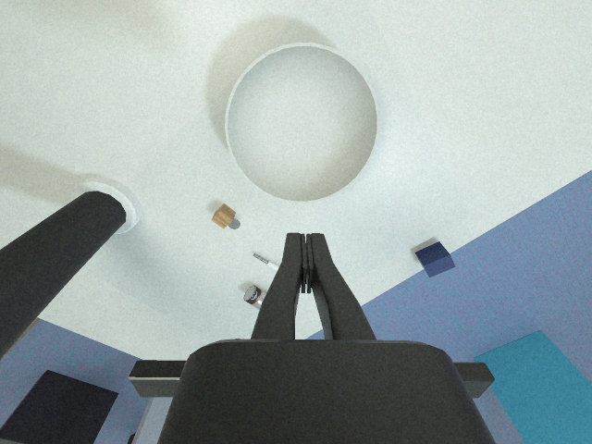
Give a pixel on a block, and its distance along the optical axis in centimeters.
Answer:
(435, 259), 42.6 centimeters

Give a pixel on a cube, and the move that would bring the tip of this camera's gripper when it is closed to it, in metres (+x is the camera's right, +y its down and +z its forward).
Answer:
(224,215), offset (-0.113, -0.022, 0.237)

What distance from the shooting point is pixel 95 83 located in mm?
305

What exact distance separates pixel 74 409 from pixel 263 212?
2444 millimetres

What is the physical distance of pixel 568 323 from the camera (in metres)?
1.663

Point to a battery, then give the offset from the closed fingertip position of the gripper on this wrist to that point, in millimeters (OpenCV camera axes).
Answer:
(254,296), offset (-81, 124, 326)

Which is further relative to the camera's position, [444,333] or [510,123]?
[444,333]

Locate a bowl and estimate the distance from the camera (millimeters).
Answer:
(302, 122), 330 millimeters

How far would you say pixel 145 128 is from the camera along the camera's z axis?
13.15 inches

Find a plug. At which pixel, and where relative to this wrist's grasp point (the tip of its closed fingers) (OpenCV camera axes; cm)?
(266,262), offset (-5.7, 5.8, 30.8)

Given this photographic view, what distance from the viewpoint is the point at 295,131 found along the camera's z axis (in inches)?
13.25

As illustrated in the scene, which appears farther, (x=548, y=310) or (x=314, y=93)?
(x=548, y=310)

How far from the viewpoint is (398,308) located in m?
1.542

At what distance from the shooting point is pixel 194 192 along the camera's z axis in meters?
0.385

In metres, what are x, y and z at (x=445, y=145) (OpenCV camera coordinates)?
(0.210, -0.107, 0.356)

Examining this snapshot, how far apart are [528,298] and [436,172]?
1729 mm

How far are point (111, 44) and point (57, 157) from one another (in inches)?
7.01

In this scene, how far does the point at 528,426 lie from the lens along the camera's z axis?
1.477 metres

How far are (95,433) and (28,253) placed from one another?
7.951 feet

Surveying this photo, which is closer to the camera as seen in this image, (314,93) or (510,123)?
(314,93)

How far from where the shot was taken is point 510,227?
123.2cm

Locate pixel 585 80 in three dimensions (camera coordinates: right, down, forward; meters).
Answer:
(0.361, -0.176, 0.316)
